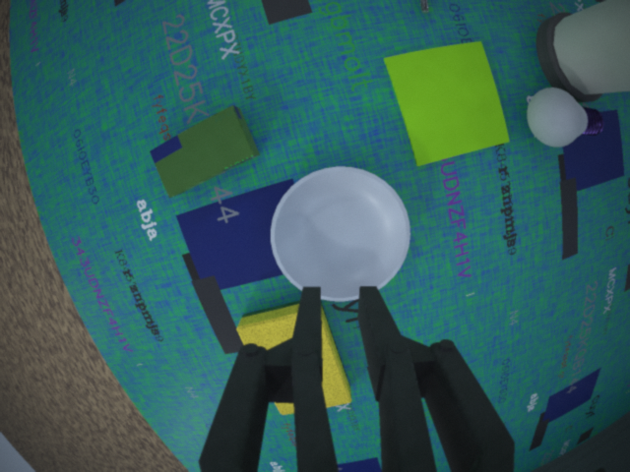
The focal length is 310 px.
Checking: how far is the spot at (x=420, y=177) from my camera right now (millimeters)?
238 millimeters

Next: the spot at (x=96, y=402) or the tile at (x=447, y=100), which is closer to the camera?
The tile at (x=447, y=100)

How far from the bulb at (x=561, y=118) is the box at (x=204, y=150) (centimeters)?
27.3 centimeters

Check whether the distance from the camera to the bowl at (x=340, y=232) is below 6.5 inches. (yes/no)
No

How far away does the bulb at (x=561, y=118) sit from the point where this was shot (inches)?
6.9 inches

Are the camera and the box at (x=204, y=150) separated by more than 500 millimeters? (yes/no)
No

